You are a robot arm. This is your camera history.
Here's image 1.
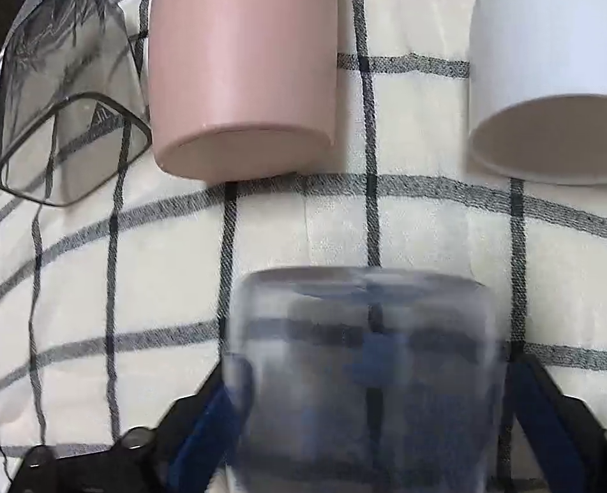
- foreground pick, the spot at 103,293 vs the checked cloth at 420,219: the checked cloth at 420,219
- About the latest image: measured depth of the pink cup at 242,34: 9.9 cm
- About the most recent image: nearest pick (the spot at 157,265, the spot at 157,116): the spot at 157,116
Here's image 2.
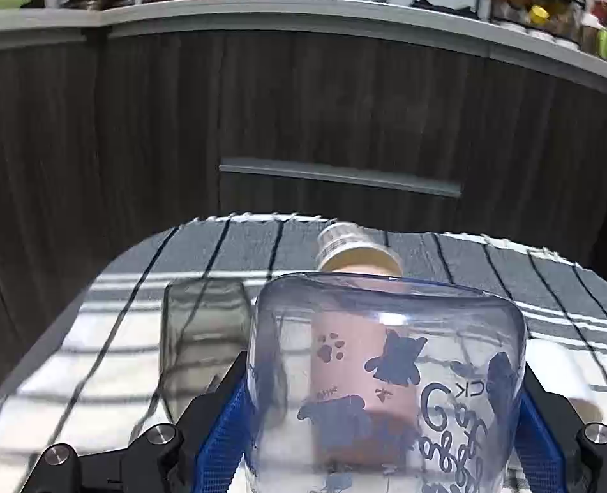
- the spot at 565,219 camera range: 85.3 cm
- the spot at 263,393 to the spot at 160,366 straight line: 21.0 cm
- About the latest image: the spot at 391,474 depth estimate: 6.5 cm
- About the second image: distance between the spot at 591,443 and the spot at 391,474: 4.2 cm
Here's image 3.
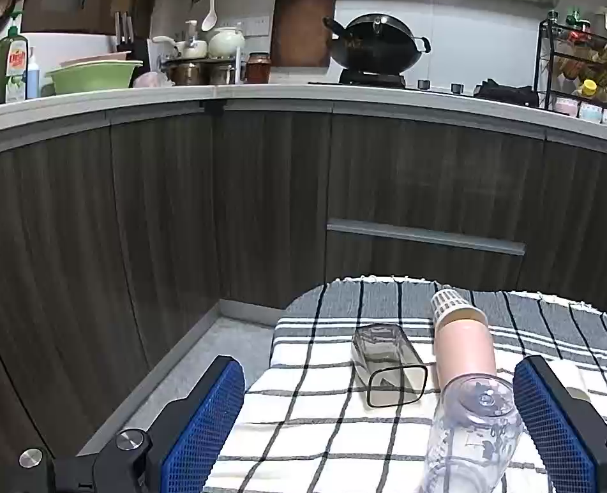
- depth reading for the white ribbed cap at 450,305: 49.0 cm
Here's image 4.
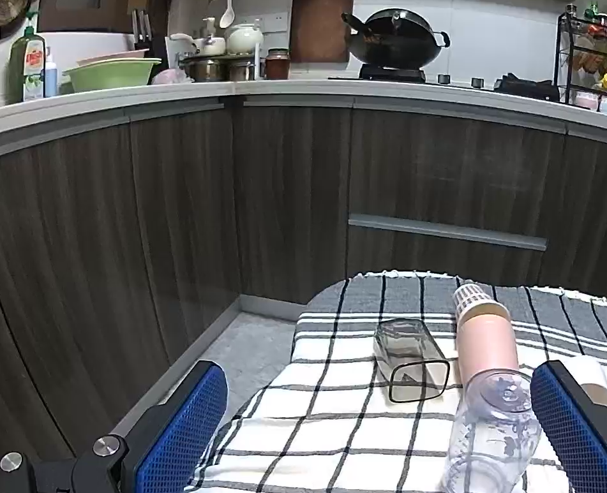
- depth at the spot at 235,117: 117.4 cm
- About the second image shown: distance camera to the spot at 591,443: 5.6 cm
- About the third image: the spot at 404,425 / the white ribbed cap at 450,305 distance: 18.6 cm
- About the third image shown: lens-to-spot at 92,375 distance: 78.4 cm
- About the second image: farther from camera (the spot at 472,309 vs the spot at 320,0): the spot at 320,0
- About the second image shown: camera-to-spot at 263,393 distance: 8.0 cm
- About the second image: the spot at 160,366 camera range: 26.0 cm
